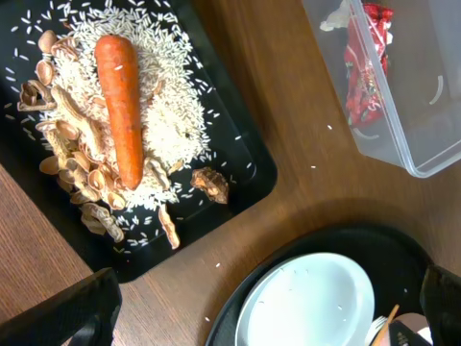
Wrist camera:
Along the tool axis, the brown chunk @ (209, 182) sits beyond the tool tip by 20.1 cm.
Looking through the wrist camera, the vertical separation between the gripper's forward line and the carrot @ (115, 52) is 5.0 cm up.
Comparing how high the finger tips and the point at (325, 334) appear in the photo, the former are higher.
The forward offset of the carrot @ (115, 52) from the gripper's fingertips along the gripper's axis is 19.6 cm.
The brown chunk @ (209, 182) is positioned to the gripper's left.
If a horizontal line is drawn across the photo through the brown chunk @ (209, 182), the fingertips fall below it.
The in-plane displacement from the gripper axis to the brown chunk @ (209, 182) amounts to 6.2 cm to the left and 7.0 cm down.
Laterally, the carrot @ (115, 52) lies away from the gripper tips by 12.7 cm to the left.
